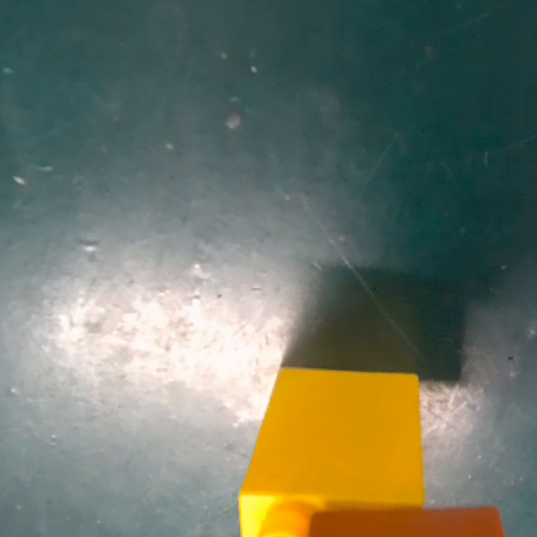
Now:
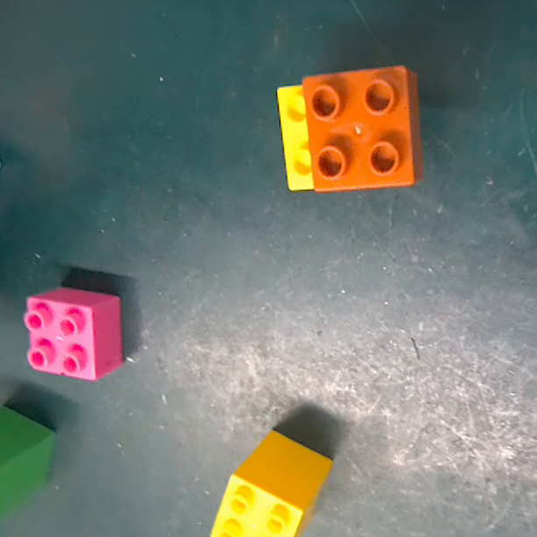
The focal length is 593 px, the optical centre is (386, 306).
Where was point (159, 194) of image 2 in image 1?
[1, 513]
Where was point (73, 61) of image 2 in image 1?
out of view
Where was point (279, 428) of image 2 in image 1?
out of view
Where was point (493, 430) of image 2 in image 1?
out of view
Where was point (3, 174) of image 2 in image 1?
out of view
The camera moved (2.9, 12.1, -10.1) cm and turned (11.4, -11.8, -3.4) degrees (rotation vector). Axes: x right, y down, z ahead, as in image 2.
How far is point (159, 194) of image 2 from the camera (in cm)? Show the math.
In image 1: (1, 513)
Lens distortion: small, but non-square pixels can throw off triangulation
Estimated depth ≈ 25.8 cm
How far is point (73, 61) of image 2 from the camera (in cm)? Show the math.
In image 1: out of view, so can't triangulate
Estimated depth ≈ 25.4 cm
